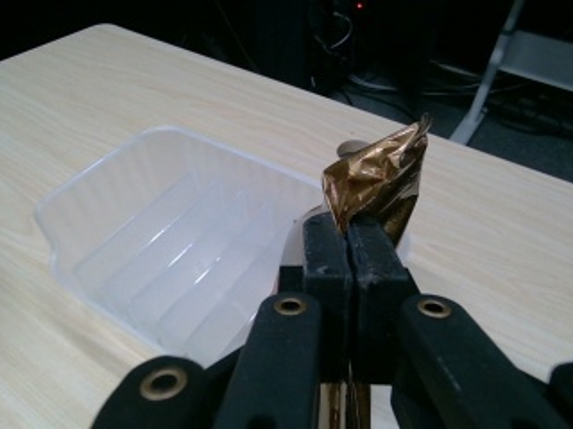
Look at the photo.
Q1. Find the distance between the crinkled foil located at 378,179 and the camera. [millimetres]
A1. 109mm.

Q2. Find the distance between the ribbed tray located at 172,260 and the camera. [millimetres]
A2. 350mm.

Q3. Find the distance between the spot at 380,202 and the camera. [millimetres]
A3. 112mm.

